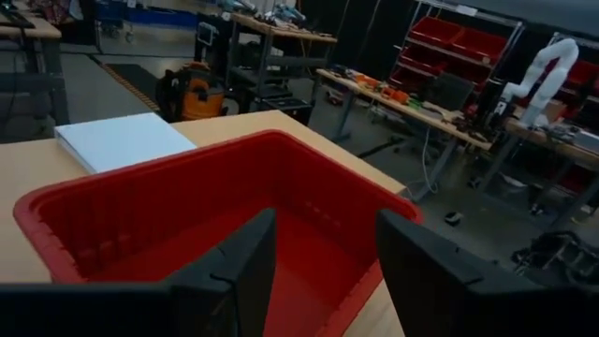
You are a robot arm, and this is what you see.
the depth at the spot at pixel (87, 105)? It's about 303.2 centimetres away.
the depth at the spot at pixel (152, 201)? It's about 56.7 centimetres away.
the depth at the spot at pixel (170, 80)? It's about 296.1 centimetres away.
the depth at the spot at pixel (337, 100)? It's about 497.3 centimetres away.
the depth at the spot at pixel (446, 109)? It's about 343.5 centimetres away.
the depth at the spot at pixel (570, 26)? It's about 365.1 centimetres away.
